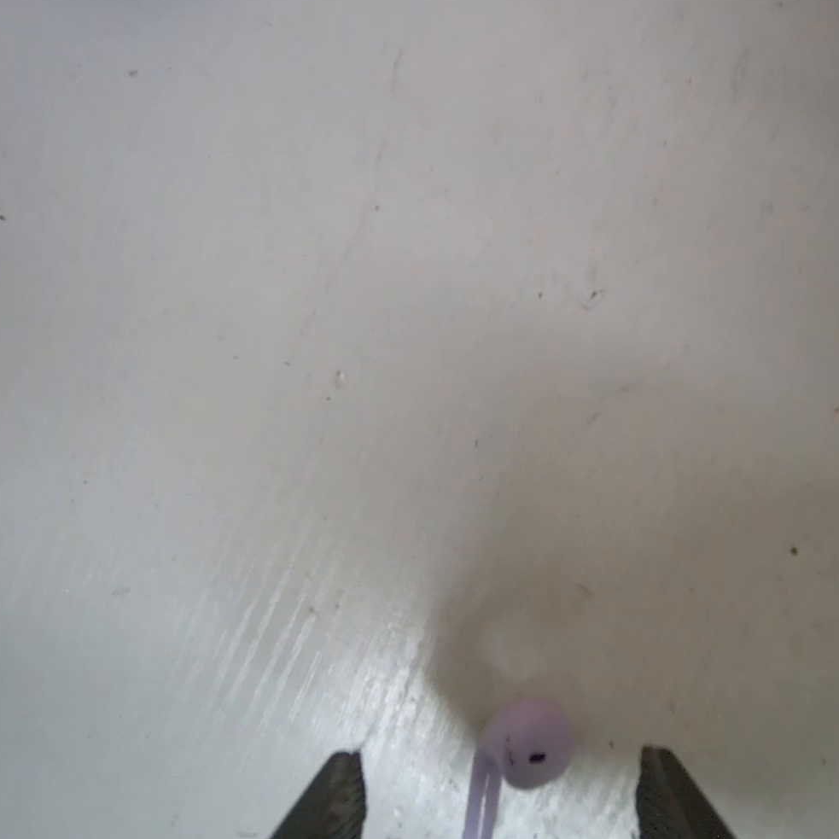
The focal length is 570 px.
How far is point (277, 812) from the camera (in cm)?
12.5
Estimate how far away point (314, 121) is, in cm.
11.5
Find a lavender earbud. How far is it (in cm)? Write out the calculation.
Location: (527, 740)
Edge pixels: (467, 805), (561, 710)
Span in pixels = √((561 - 467)² + (805 - 710)²) = 134 px
Physical span ≈ 2.9 cm
Depth = focal length × physical span / span in pixels = 570 × 2.9 / 134 = 12.3 cm
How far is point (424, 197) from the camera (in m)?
0.11
